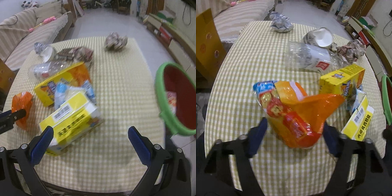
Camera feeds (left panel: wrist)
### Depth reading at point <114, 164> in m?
0.151

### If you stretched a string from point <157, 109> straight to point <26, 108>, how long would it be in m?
0.324

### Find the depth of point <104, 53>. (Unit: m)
0.292

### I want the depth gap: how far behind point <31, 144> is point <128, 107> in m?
0.145

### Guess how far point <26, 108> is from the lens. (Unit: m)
0.174

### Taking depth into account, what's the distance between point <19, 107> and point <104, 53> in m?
0.303

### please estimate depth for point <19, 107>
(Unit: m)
0.158

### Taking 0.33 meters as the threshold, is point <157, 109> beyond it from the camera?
No

